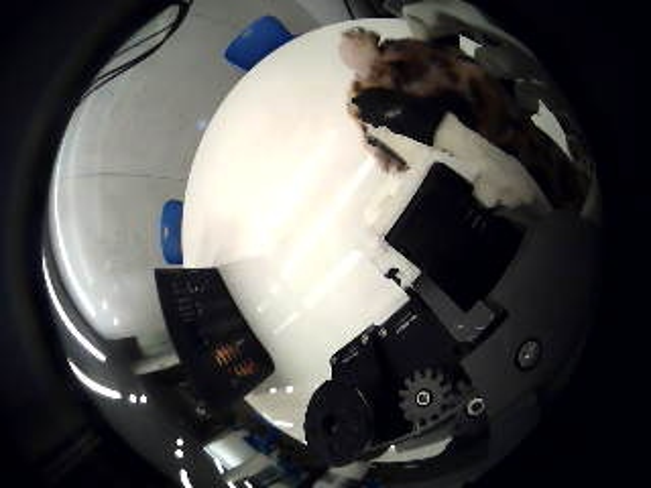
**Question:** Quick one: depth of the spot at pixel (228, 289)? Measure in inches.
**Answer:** 10.5

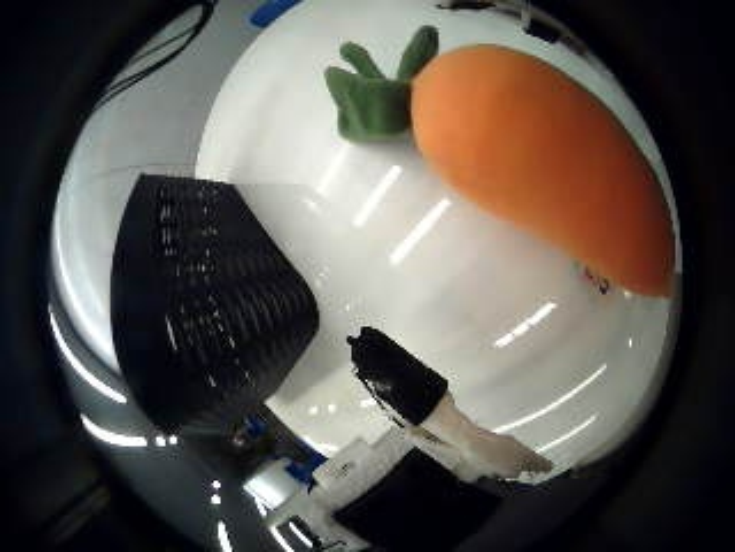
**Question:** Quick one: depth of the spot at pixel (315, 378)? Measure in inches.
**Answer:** 6.7

